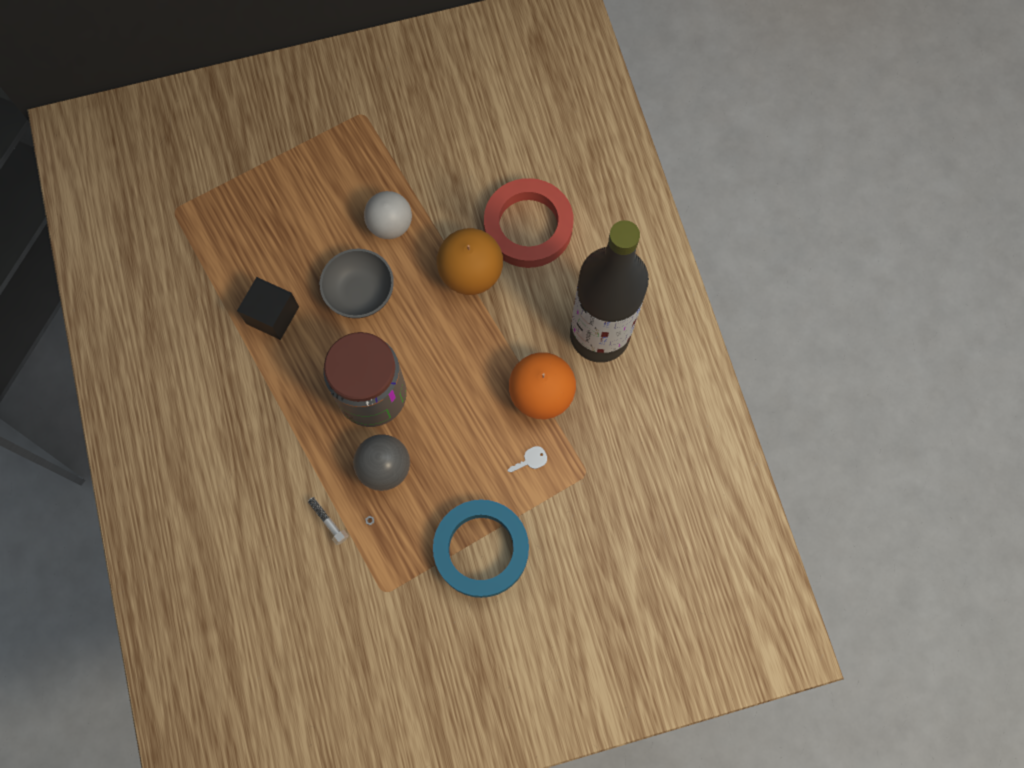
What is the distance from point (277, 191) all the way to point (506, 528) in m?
0.535

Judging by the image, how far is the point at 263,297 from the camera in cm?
130.4

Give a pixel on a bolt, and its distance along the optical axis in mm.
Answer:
(328,522), 1264 mm

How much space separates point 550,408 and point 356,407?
226 mm

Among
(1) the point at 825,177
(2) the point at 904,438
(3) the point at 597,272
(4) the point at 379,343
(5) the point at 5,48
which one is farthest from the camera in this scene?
(1) the point at 825,177

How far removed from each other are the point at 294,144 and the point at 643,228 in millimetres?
474

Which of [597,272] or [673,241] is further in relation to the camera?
[673,241]

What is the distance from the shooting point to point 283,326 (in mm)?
1329

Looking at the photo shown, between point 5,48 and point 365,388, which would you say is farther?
point 5,48

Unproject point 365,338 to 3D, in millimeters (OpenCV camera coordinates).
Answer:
(-166, -52, 1213)

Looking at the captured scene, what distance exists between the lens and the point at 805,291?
233.2 cm

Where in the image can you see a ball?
(381, 462)

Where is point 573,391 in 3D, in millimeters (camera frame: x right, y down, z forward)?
(73, 9, 1271)

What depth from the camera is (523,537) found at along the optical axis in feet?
4.094

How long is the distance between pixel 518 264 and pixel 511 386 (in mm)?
181

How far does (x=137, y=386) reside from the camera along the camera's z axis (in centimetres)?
132.4

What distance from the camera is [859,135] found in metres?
2.440

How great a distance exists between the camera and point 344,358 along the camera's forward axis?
3.956 feet

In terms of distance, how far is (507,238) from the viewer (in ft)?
4.448
